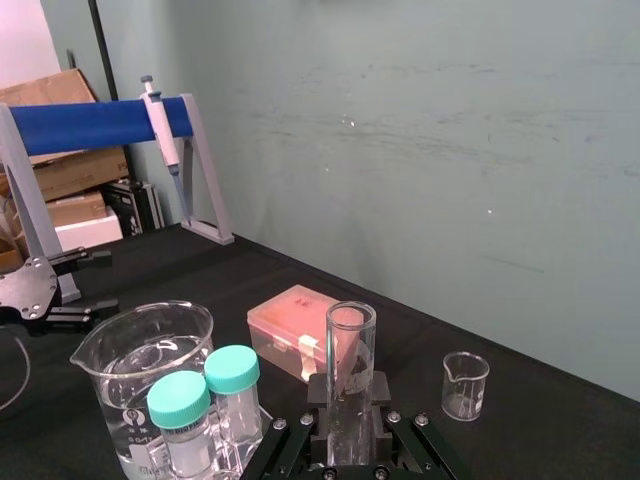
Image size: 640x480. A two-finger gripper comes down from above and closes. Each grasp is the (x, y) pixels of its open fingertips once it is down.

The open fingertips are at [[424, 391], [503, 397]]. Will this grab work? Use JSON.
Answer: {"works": true}

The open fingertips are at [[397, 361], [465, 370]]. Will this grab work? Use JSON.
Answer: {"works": false, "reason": "slips"}

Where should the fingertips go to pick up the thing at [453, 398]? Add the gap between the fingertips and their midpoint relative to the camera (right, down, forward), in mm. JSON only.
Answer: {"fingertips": [[429, 382], [496, 398]], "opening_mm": 59, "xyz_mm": [129, 134, 364]}

